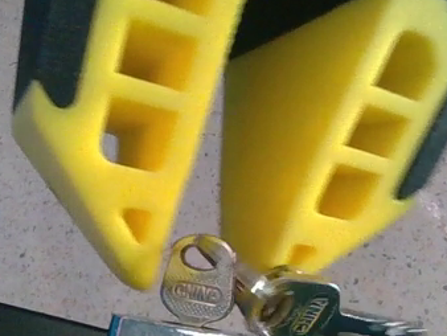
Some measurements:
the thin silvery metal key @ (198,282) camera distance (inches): 3.8
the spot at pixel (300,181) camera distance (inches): 3.7
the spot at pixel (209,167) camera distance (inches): 13.9
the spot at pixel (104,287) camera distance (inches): 12.5
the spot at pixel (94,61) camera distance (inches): 2.8
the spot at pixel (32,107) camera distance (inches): 2.8
